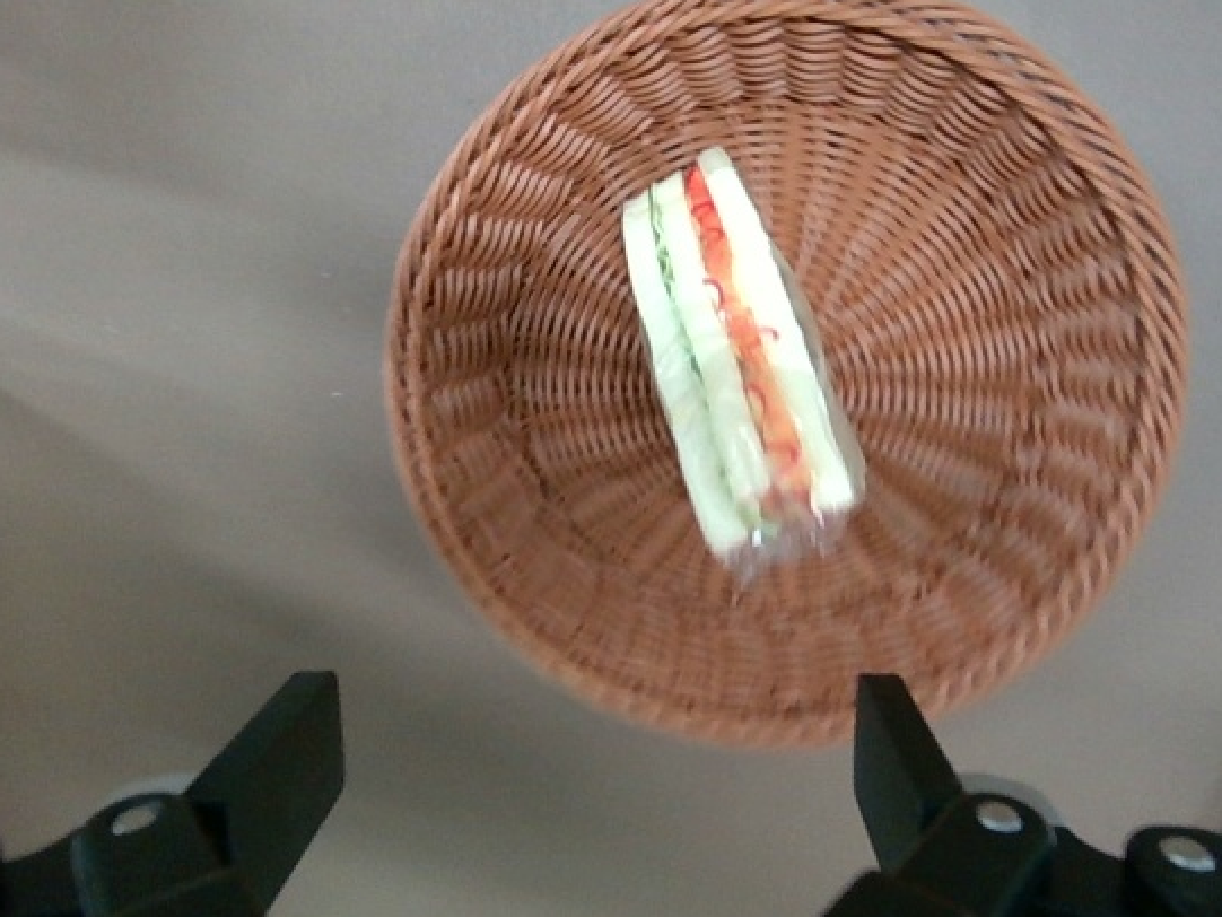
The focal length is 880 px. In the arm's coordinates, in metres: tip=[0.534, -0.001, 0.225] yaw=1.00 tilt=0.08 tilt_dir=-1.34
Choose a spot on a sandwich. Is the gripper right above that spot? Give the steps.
Sandwich: pixel (737, 353)
Going straight down, the gripper lands at: (667, 417)
Gap right in the picture ≈ 0.027 m
Gap up in the picture ≈ 0.041 m
Picture right, in the arm's axes = (cos(yaw), sin(yaw)) = (cos(1.00), sin(1.00)) = (0.540, 0.841)
Picture up, in the arm's axes = (-sin(yaw), cos(yaw)) = (-0.841, 0.540)
Move = gap right · picture right + gap up · picture up = 0.027 · (0.540, 0.841) + 0.041 · (-0.841, 0.540) = (-0.020, 0.045) m
Goal = tip + move = (0.534, -0.001) + (-0.020, 0.045) = (0.514, 0.044) m
Length of the move = √((-0.020)² + 0.045²) = 0.049 m
Lined up (within 0.02 m)? 0.049 ≥ 0.02, so no
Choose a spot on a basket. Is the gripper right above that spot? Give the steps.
Basket: pixel (1001, 285)
Going straight down, the gripper lands at: (667, 417)
Gap right in the picture ≈ 0.134 m
Gap up in the picture ≈ 0.054 m
Picture right, in the arm's axes = (cos(yaw), sin(yaw)) = (cos(1.00), sin(1.00)) = (0.540, 0.841)
Picture up, in the arm's axes = (-sin(yaw), cos(yaw)) = (-0.841, 0.540)
Move = gap right · picture right + gap up · picture up = 0.134 · (0.540, 0.841) + 0.054 · (-0.841, 0.540) = (0.027, 0.142) m
Goal = tip + move = (0.534, -0.001) + (0.027, 0.142) = (0.561, 0.141) m
Length of the move = √(0.027² + 0.142²) = 0.145 m
Lined up (within 0.02 m)? 0.145 ≥ 0.02, so no
